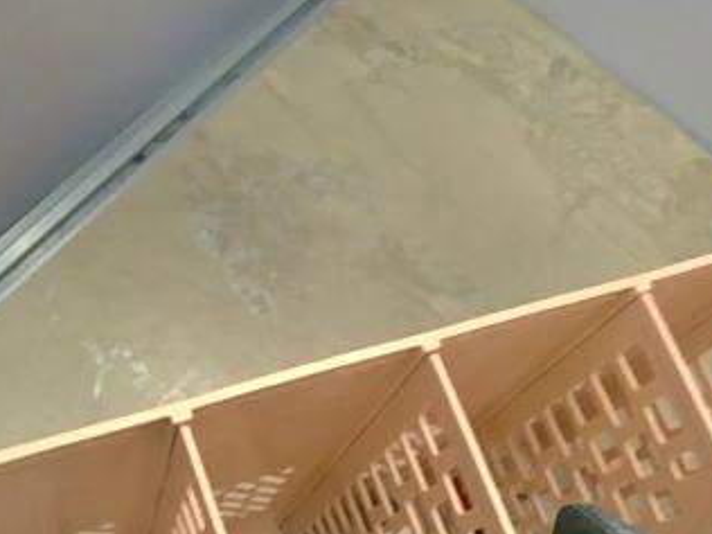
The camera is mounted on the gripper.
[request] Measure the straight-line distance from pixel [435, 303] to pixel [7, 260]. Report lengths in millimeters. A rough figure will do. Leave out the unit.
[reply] 268
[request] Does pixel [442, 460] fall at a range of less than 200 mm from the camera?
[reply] no
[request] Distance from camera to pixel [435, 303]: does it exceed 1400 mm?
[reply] no
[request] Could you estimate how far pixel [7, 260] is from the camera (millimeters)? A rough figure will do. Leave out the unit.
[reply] 587
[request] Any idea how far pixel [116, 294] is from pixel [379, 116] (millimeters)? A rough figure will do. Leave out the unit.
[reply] 228
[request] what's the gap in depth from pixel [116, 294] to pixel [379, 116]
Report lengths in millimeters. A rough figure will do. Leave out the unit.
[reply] 112
